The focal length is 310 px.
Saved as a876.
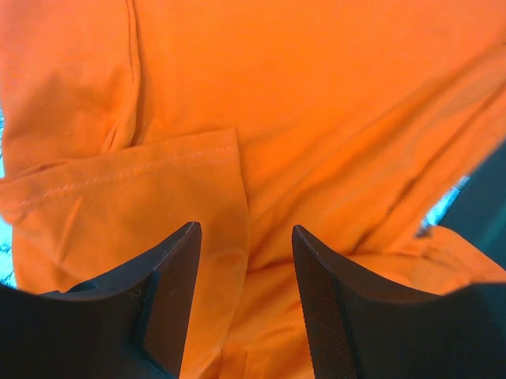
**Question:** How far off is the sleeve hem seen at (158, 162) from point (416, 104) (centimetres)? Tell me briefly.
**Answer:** approx 16.6 cm

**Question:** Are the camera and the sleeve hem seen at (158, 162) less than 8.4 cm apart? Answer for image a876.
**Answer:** No.

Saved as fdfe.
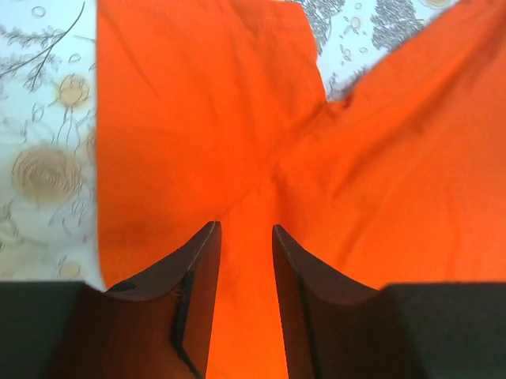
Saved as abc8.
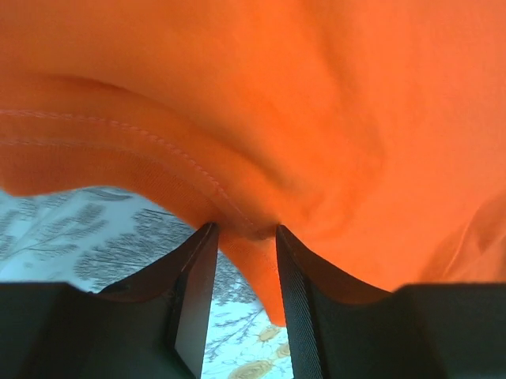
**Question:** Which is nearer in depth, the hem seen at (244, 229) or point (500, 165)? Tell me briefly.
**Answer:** the hem seen at (244, 229)

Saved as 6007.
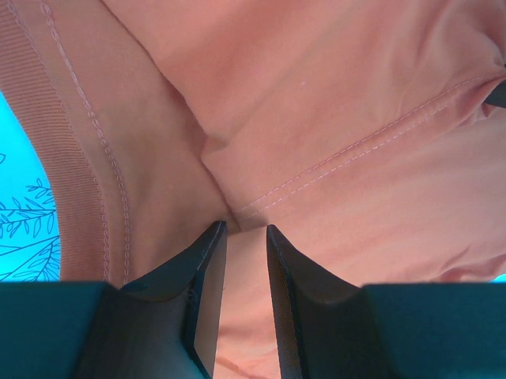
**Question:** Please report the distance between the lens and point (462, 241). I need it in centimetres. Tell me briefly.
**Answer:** I'd say 22.5 cm.

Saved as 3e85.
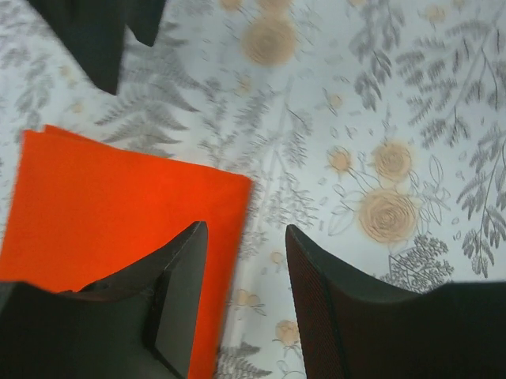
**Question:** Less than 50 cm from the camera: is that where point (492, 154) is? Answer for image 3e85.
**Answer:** Yes.

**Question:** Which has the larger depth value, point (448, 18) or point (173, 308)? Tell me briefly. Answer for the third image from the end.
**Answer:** Point (448, 18), I'd say.

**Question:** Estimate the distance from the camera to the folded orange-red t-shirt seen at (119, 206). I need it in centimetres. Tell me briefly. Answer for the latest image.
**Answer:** 24.8 cm.

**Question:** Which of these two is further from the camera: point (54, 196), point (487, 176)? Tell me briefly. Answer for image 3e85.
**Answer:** It's point (54, 196).

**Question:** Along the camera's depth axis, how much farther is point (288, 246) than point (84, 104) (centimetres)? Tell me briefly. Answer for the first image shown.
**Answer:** Looks like 3.6 cm.

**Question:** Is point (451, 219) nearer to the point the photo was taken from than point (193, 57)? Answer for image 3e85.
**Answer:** Yes.

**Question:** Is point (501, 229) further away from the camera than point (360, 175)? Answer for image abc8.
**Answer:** Yes.

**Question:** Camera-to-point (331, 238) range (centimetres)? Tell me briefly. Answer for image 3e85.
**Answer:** The camera is 23.7 cm from point (331, 238).

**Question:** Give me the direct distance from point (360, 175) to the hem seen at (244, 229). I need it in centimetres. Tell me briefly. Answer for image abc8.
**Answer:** ~6.7 cm

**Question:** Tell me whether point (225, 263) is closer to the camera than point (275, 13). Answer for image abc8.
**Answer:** No.

